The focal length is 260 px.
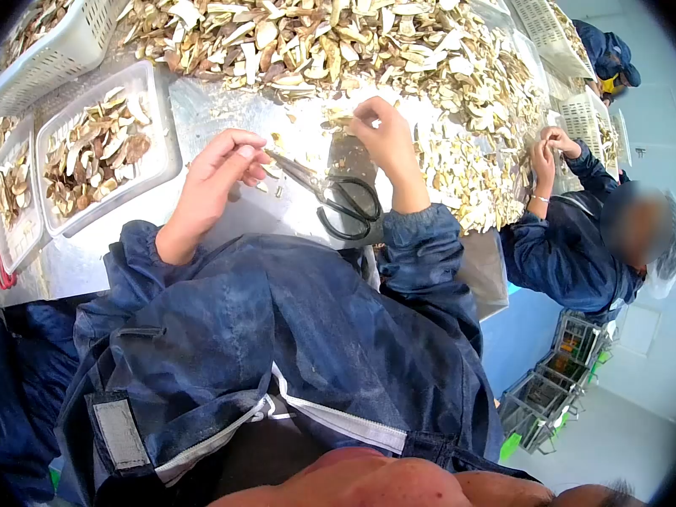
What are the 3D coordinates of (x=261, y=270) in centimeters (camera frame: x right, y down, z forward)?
(-6.0, 1.3, 19.7)

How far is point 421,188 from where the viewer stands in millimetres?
332

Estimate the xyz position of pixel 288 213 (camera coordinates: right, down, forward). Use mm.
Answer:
(-75, -61, 384)

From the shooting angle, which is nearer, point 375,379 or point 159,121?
point 375,379

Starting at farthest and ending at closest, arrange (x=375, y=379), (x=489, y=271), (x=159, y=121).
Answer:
(x=489, y=271) > (x=159, y=121) > (x=375, y=379)

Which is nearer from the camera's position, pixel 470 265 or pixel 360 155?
pixel 360 155

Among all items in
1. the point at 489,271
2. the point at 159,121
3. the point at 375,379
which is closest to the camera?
the point at 375,379

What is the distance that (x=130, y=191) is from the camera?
0.903ft

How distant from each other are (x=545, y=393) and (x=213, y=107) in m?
3.688

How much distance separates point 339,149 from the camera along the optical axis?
1.279ft

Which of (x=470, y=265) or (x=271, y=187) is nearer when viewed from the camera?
(x=271, y=187)

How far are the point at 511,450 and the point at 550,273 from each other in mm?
2617

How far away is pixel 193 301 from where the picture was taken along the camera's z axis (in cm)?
18.7

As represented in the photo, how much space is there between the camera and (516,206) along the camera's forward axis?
0.569m

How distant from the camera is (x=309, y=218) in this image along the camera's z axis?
395 mm

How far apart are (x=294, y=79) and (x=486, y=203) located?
468 mm

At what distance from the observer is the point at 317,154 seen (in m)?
0.380

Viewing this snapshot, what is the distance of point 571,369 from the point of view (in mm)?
2037

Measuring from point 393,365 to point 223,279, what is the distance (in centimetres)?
15.6

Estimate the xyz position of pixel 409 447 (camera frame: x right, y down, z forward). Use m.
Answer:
(0.044, 0.119, 0.123)

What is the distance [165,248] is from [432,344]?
0.973ft

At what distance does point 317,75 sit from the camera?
1.055 feet

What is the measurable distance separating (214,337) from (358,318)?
0.126 metres
